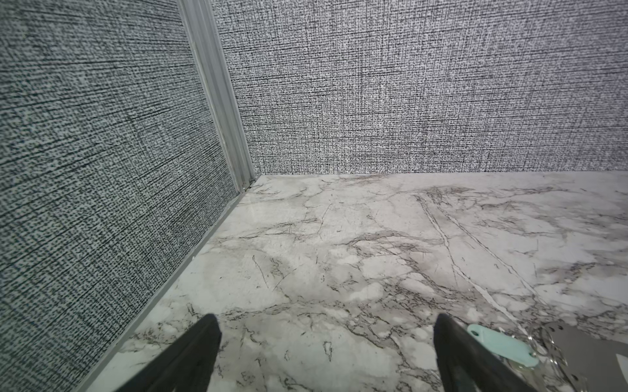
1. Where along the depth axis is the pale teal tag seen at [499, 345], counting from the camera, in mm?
Around 193 millimeters
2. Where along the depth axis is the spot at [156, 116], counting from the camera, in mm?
Around 337 millimeters
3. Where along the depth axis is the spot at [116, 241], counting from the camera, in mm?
Around 283 millimeters
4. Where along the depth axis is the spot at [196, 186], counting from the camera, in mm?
Around 418 millimeters
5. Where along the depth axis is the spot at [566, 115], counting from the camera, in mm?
Around 409 millimeters
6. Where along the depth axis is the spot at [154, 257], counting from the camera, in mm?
Around 334 millimeters
